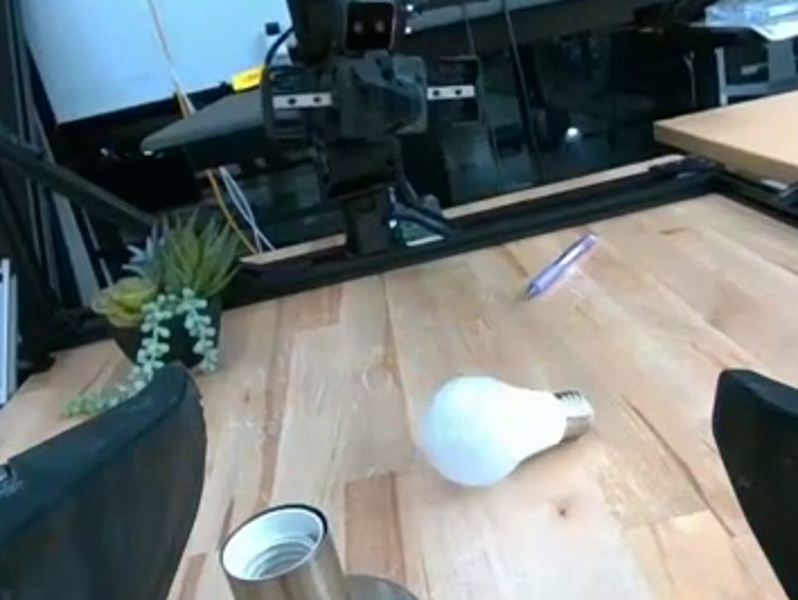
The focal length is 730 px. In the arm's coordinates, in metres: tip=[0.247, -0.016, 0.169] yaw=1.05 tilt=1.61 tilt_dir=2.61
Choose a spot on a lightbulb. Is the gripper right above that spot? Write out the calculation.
Lightbulb: at (492, 427)
Going straight down, the gripper lands: below the picture
Gap right in the picture ≈ 0.010 m
Gap up in the picture ≈ 0.240 m
Picture right, in the arm's axes = (cos(yaw), sin(yaw)) = (cos(1.05), sin(1.05)) = (0.498, 0.867)
Picture up, in the arm's axes = (-sin(yaw), cos(yaw)) = (-0.867, 0.498)
Move = gap right × picture right + gap up × picture up = 0.010 × (0.498, 0.867) + 0.240 × (-0.867, 0.498) = (-0.203, 0.128) m
Target = tip + move = (0.247, -0.016) + (-0.203, 0.128) = (0.044, 0.112) m
Length of the move = √((-0.203)² + 0.128²) = 0.240 m
Lined up (within 0.02 m)? 0.240 ≥ 0.02, so no
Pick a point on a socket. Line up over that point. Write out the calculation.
Socket: at (298, 578)
Going straight down, the gripper lands: below the picture
Gap right in the picture ≈ -0.064 m
Gap up in the picture ≈ 0.095 m
Picture right, in the arm's axes = (cos(yaw), sin(yaw)) = (cos(1.05), sin(1.05)) = (0.498, 0.867)
Picture up, in the arm's axes = (-sin(yaw), cos(yaw)) = (-0.867, 0.498)
Move = gap right × picture right + gap up × picture up = -0.064 × (0.498, 0.867) + 0.095 × (-0.867, 0.498) = (-0.114, -0.008) m
Target = tip + move = (0.247, -0.016) + (-0.114, -0.008) = (0.133, -0.024) m
Length of the move = √((-0.114)² + (-0.008)²) = 0.114 m
Already lined up (within 0.02 m)? 0.114 ≥ 0.02, so no
